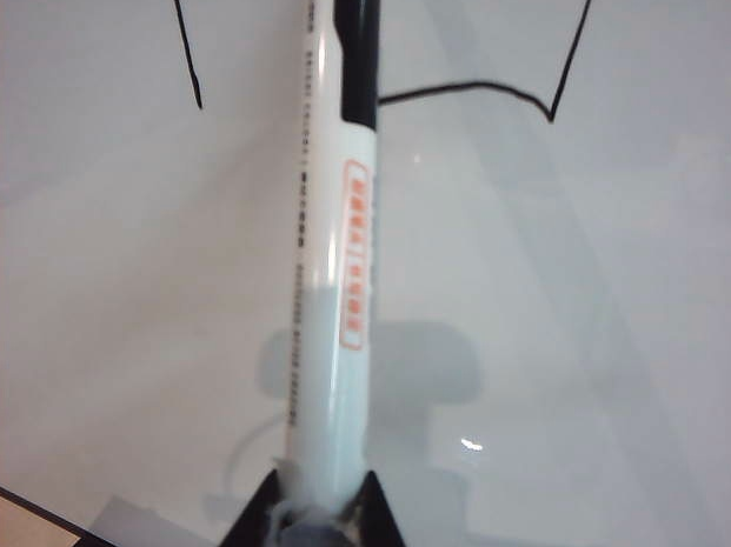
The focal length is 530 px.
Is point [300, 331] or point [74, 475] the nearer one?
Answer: point [300, 331]
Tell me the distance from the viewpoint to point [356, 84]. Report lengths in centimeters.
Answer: 9.4
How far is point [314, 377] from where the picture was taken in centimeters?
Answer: 9.2
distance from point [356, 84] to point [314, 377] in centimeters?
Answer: 5.2
